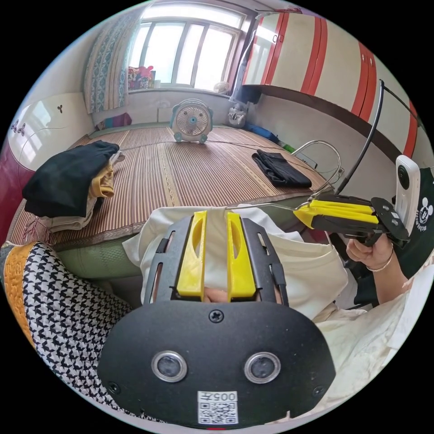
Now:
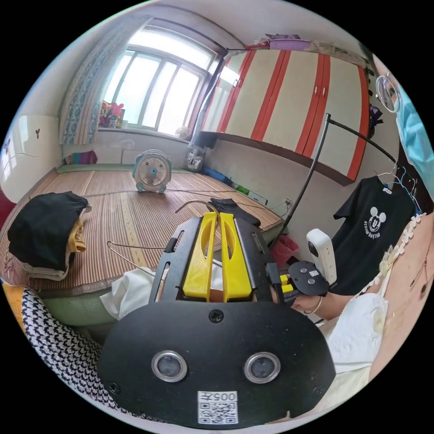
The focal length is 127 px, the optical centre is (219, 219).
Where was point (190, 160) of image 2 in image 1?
[231, 115]
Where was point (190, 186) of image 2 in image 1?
[233, 139]
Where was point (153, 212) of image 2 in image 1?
[193, 159]
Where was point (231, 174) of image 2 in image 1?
[277, 131]
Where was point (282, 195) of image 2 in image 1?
[334, 162]
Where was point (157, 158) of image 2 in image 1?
[196, 106]
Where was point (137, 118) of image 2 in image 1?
[170, 77]
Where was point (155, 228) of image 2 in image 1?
[195, 174]
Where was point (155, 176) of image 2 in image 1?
[194, 126]
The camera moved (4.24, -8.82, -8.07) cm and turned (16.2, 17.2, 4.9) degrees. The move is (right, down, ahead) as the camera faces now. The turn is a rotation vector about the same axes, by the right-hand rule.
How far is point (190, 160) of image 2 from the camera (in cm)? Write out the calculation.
Same point in image 1: (231, 115)
Lens distortion: too large to triangulate
Depth by eye ≈ 214.2 cm
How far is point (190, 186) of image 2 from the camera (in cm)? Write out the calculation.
Same point in image 1: (233, 139)
Lens distortion: too large to triangulate
Depth by eye ≈ 144.0 cm
